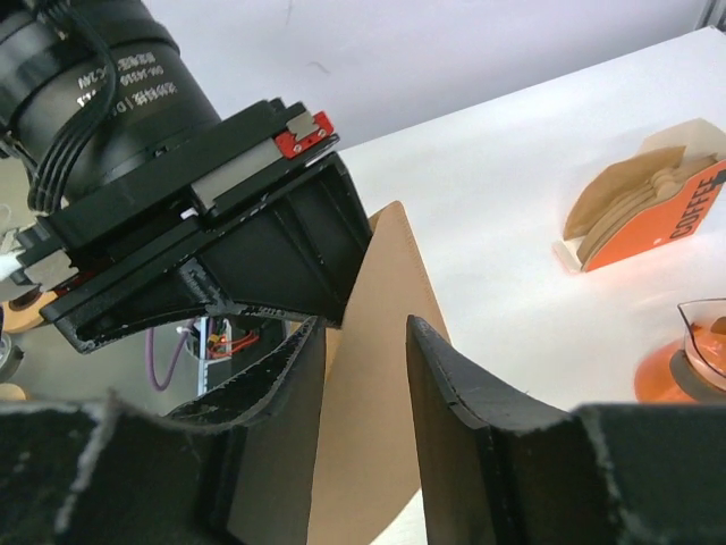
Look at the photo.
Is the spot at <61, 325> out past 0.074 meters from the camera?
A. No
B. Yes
B. Yes
